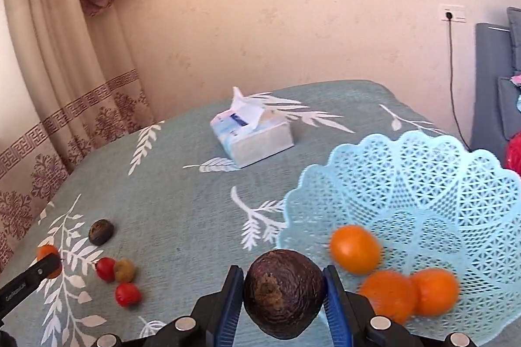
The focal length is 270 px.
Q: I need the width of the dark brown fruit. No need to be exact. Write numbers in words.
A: thirty-five millimetres
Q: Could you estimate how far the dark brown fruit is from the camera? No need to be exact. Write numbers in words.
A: one hundred two millimetres
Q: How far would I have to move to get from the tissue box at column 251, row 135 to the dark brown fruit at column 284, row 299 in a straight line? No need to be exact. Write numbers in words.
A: two hundred eighty-seven millimetres
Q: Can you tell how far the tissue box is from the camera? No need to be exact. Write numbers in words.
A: three hundred fifty-three millimetres
